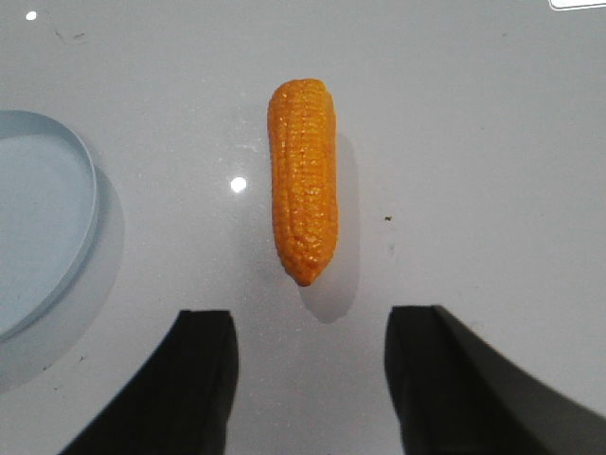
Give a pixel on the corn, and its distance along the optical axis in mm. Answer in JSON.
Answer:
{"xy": [303, 181], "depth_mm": 270}

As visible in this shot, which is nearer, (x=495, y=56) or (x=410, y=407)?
(x=410, y=407)

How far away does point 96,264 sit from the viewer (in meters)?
0.311

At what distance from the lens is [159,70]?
14.99 inches

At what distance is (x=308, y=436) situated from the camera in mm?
252

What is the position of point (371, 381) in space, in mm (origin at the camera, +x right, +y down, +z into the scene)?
(40, 91, 260)

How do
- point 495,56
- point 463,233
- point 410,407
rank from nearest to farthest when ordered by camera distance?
point 410,407
point 463,233
point 495,56

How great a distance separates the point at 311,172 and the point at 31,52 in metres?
0.300

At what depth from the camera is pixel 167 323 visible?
28.8cm

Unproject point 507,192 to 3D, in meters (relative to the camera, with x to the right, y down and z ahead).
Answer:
(0.132, -0.015, 0.297)

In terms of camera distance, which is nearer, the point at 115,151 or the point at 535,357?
the point at 535,357

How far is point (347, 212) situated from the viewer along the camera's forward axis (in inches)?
12.01

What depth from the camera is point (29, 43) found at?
16.33 inches

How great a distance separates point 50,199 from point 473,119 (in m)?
0.305

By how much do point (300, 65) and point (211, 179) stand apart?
116mm

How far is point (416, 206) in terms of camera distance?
30.1cm

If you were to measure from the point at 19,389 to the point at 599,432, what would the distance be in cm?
30.9

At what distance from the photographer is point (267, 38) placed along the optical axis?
0.381 m
